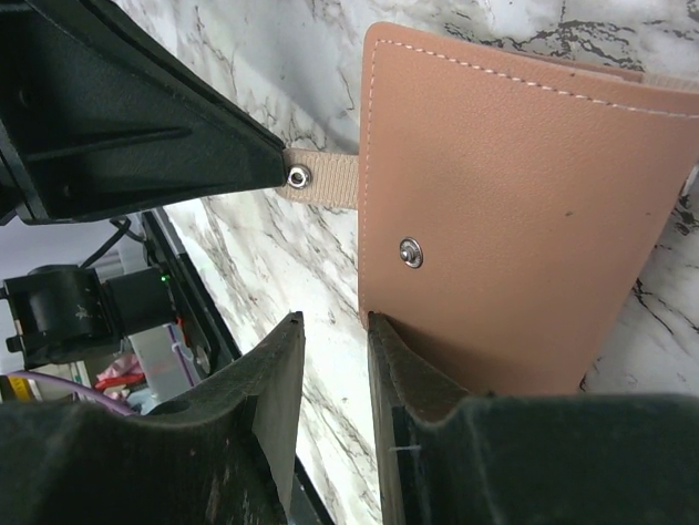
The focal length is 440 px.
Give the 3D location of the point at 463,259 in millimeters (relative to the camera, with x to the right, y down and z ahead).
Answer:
(28, -1, 105)

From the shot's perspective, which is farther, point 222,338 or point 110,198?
point 222,338

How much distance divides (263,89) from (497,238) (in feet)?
0.55

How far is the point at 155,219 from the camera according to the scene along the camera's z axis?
19.29 inches

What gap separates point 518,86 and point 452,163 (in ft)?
0.07

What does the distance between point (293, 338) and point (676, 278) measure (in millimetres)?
93

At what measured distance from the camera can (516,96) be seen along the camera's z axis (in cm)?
8.0

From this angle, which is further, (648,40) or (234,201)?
(234,201)

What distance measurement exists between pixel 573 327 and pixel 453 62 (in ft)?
0.20

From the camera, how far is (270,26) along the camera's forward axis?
0.20m

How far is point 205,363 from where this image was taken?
429 millimetres

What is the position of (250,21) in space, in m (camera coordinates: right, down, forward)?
(-0.049, -0.119, 0.214)

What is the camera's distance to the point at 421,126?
0.327 feet

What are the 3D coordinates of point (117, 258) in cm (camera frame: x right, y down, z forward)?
(-27.9, -0.5, 52.2)

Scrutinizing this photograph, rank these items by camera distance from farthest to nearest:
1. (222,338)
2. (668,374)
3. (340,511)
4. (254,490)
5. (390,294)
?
(222,338)
(340,511)
(390,294)
(668,374)
(254,490)

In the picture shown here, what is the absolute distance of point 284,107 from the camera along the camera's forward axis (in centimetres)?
20.9

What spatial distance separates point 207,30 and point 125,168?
0.488ft

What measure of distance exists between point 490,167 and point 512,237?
0.052 ft

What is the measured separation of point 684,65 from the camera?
0.281ft

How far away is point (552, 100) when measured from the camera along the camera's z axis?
0.08 m

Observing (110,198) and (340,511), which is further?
(340,511)

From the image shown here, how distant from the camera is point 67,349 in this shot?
384mm

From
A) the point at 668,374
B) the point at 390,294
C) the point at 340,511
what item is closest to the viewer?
the point at 668,374
